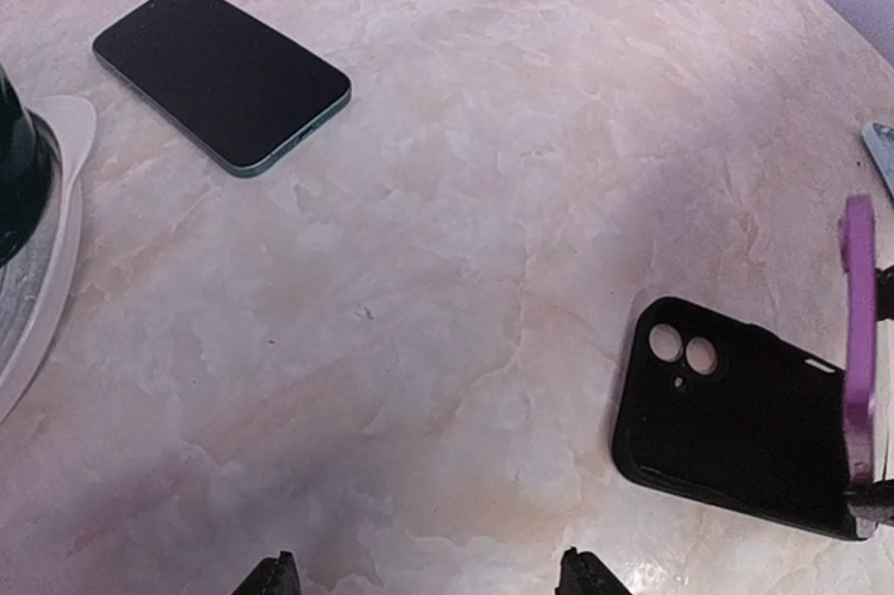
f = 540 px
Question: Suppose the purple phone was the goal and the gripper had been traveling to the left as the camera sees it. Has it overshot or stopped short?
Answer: overshot

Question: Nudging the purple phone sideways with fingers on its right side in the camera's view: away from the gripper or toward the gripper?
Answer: toward the gripper

